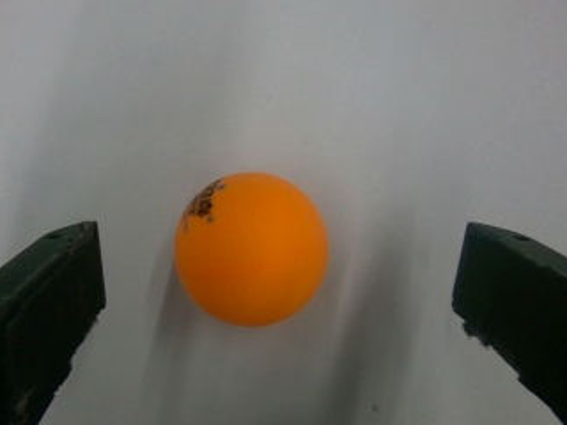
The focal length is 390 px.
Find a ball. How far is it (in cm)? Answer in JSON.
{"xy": [250, 248], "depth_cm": 8.8}
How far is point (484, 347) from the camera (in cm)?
11.4
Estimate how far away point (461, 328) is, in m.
0.115
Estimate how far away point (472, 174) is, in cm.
12.0
